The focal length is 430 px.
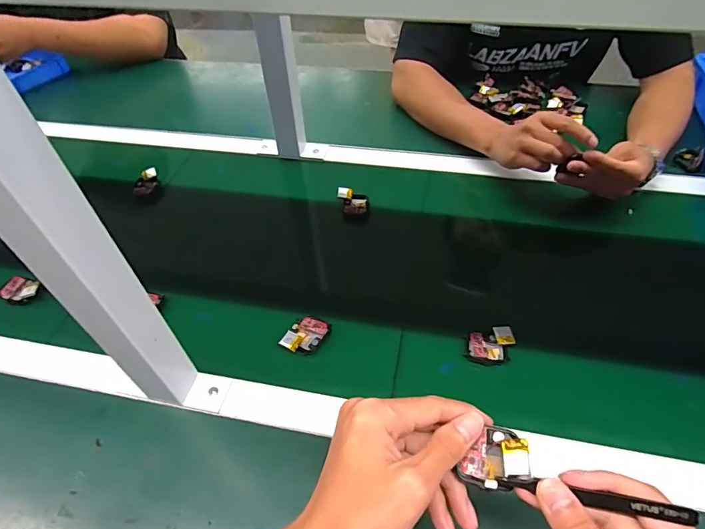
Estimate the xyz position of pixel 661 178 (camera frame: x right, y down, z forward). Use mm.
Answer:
(452, -126, 637)

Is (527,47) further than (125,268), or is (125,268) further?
(527,47)

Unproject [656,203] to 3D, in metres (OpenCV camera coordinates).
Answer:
(0.467, -0.094, 0.668)

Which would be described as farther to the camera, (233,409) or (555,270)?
(555,270)

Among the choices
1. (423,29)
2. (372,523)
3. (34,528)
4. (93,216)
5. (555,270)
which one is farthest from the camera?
(555,270)

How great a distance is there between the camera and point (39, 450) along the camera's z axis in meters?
0.415

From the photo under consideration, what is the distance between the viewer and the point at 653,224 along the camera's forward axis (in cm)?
68.2

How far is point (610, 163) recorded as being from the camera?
1.798 feet

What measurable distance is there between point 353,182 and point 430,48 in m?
0.296

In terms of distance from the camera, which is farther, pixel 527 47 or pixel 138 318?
pixel 527 47

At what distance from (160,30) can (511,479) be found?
3.581 feet

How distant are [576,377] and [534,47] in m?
0.624

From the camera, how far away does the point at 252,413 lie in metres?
0.440

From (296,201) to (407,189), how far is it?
0.208m

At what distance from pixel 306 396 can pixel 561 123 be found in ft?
1.513

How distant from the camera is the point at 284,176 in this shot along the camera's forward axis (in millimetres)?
748

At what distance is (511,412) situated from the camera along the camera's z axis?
1.436 feet

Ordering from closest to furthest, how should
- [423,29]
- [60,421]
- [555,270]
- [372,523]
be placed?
[372,523] → [60,421] → [423,29] → [555,270]

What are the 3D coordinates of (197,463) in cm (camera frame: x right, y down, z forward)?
(-14.7, 18.9, 40.8)

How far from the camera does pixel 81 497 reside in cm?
39.2

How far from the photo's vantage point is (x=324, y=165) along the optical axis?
749 millimetres

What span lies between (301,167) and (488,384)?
0.472 meters

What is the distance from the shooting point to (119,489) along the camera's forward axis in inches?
15.52
